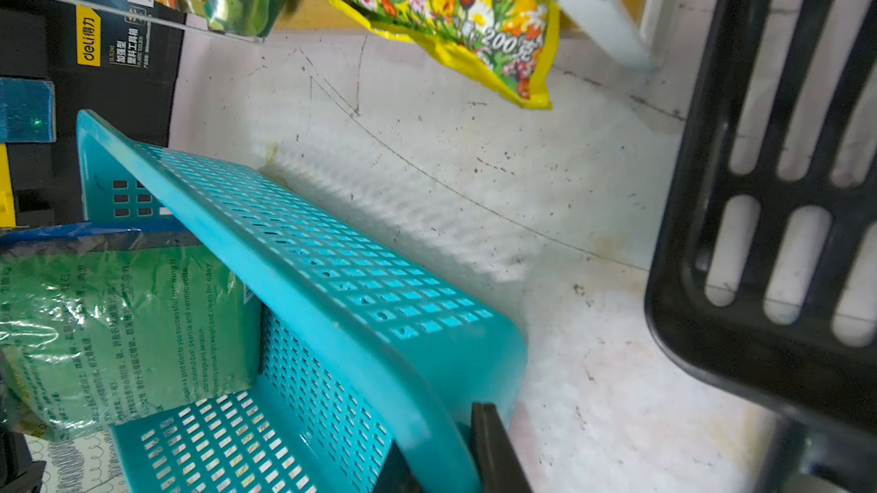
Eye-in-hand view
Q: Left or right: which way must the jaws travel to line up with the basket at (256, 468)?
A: left
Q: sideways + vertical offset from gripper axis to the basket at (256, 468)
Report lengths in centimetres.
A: 15.1 cm left, 20.6 cm down
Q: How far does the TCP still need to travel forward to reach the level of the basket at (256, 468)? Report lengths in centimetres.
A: about 11.2 cm
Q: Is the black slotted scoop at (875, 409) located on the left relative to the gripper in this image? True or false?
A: false
